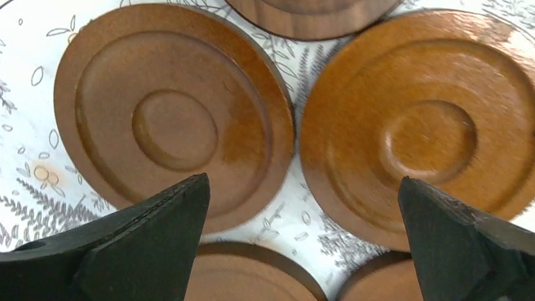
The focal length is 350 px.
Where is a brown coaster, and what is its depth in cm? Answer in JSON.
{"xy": [171, 95], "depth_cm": 15.5}
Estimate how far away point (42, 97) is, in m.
0.168
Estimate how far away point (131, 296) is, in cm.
8.5
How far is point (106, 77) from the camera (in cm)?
15.2
